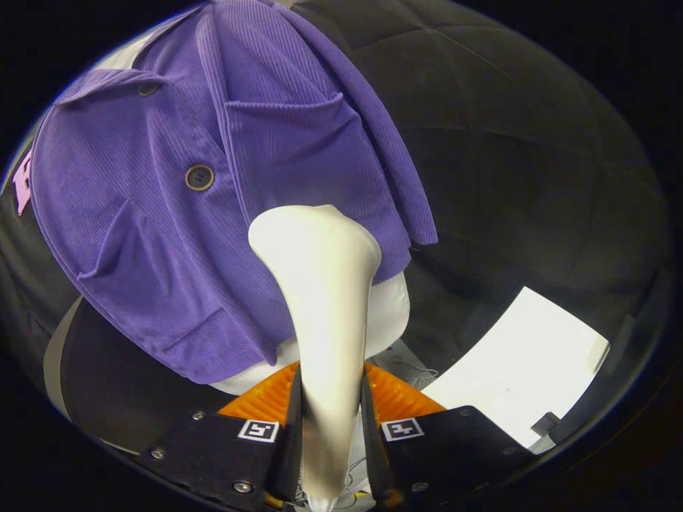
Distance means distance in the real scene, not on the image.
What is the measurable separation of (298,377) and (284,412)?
34 millimetres

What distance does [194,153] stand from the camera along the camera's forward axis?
4.69 inches

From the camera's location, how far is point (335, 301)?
0.114 metres

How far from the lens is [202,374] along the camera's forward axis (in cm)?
17.5

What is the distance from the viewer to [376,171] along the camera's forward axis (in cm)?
17.2

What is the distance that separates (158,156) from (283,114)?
9.1 centimetres

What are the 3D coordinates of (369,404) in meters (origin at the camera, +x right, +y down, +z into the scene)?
(0.013, 0.074, 0.082)

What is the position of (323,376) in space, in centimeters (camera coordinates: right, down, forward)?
(-0.8, 6.9, 10.2)

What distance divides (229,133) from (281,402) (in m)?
0.171

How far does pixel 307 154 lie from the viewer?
0.476 ft

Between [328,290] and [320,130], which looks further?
[320,130]

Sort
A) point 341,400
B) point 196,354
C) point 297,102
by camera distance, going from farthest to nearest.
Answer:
point 196,354, point 297,102, point 341,400

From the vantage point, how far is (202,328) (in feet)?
0.553

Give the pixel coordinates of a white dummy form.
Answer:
[390, 313]

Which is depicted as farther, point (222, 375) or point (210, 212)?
point (222, 375)

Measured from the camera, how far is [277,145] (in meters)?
0.132

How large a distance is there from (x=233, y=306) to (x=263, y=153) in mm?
128

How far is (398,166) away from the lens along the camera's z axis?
0.576 feet

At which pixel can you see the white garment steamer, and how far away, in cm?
[322, 313], 11.3 cm

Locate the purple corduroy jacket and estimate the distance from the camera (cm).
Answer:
[166,235], 13.9 cm
